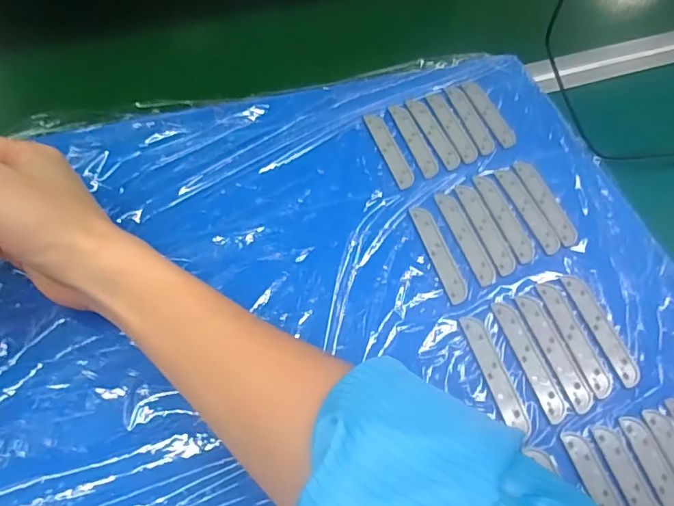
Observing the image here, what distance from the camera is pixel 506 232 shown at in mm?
362

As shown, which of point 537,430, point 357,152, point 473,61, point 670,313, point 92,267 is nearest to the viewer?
point 92,267

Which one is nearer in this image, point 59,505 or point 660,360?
point 59,505

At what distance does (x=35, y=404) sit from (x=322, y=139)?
0.263 m

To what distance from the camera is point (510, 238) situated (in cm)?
35.9

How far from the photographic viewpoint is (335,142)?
401mm

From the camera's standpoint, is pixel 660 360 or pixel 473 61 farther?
pixel 473 61

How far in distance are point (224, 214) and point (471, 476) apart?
0.794 ft

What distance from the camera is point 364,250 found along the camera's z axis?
1.146 ft

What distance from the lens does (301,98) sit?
423mm

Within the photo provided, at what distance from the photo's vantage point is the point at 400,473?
7.32 inches

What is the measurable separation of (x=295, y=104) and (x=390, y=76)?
9.0cm

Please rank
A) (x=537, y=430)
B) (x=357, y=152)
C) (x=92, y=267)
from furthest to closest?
1. (x=357, y=152)
2. (x=537, y=430)
3. (x=92, y=267)

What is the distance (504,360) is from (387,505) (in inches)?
6.26

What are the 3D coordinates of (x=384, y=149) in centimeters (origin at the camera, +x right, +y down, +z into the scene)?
(3.7, -8.1, 39.8)

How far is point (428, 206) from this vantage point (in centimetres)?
37.3

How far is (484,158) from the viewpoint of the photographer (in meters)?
0.399

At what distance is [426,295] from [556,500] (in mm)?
160

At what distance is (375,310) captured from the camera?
325mm

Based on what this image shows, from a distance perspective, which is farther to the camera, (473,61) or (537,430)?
(473,61)

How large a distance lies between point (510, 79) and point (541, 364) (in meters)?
0.265

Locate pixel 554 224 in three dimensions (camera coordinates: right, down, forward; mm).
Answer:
(157, -21, 367)

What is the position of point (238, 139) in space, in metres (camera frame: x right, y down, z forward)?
(-0.077, -0.088, 0.395)
